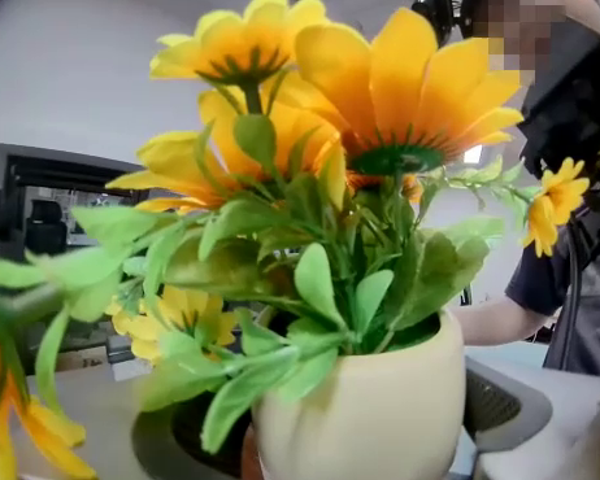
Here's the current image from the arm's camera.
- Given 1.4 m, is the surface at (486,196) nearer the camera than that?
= Nope
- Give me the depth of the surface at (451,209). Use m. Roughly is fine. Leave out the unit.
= 2.3
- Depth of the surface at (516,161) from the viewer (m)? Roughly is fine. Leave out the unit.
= 1.8
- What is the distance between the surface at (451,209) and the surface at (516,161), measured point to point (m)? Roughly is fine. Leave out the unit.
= 1.5
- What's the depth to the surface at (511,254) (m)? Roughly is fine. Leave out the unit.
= 1.8
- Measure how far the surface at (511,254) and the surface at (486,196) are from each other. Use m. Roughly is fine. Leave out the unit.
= 1.0
